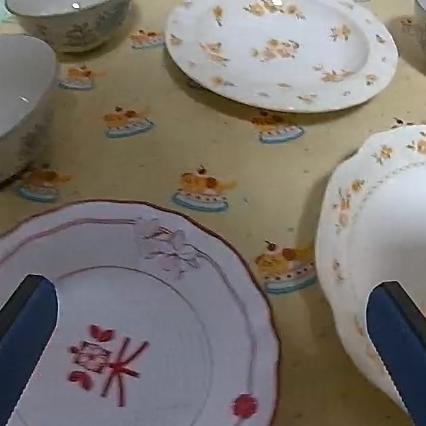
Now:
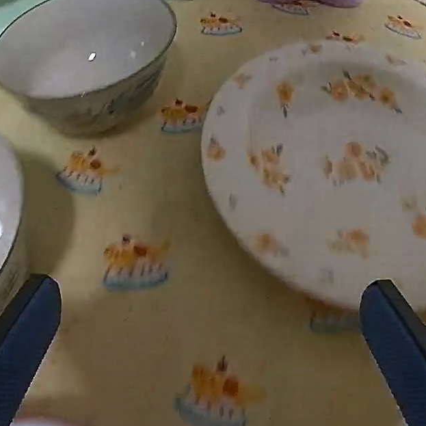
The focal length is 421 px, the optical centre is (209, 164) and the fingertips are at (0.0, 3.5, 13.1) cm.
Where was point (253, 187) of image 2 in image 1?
[204, 59]
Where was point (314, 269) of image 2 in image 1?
[254, 93]
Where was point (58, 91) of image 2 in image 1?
[62, 11]
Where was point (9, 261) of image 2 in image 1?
[35, 114]
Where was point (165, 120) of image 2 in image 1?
[133, 41]
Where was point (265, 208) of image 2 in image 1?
[214, 68]
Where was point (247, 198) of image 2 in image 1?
[201, 64]
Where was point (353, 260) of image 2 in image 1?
[281, 89]
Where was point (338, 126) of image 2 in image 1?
[259, 30]
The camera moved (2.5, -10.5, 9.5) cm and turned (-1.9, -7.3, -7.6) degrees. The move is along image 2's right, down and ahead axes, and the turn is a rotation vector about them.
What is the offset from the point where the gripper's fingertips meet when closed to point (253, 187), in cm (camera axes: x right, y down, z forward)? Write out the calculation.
Same point in image 1: (204, 59)
Lens distortion: small
Without the rotation = (204, 59) rotated by (1.9, 7.3, 7.6) degrees = (273, 47)
Shift in y = 47 - 187 = -140 px
Pixels from centre = 47 - 164 = -117 px
Depth = (focal length * move down - pixels from centre * move ahead) / shift = (421 * (-10.5) - (-117) * 9.5) / (-140) = (-4420.5 - (-1111.5)) / (-140) = -3309 / (-140) = 23.6 cm
Right of the camera = (x - centre x) * depth / focal length = (253 - 209) * 23.6 / 421 = 2.5 cm
Down from the camera = (y - centre y) * depth / focal length = (187 - 164) * 23.6 / 421 = 1.3 cm
Offset = (right, down, depth) - fingertips = (2.5, 1.3, 23.6) - (0.0, 3.5, 13.1) = (2.5, -2.2, 10.5) cm
Between the fingers? no
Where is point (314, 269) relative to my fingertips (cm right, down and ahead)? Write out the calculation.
Same point in image 1: (254, 93)
Lens distortion: small
Without the rotation = (254, 93) rotated by (1.9, 7.3, 7.6) degrees = (320, 87)
Shift in y = 87 - 269 = -182 px
Pixels from centre = 87 - 164 = -77 px
Depth = (focal length * move down - pixels from centre * move ahead) / shift = (421 * (-10.5) - (-77) * 9.5) / (-182) = (-4420.5 - (-731.5)) / (-182) = -3689 / (-182) = 20.3 cm
Right of the camera: about 5.3 cm
Down from the camera: about 5.3 cm
Offset = (right, down, depth) - fingertips = (5.3, 5.3, 20.3) - (0.0, 3.5, 13.1) = (5.3, 1.8, 7.2) cm
Between the fingers? no
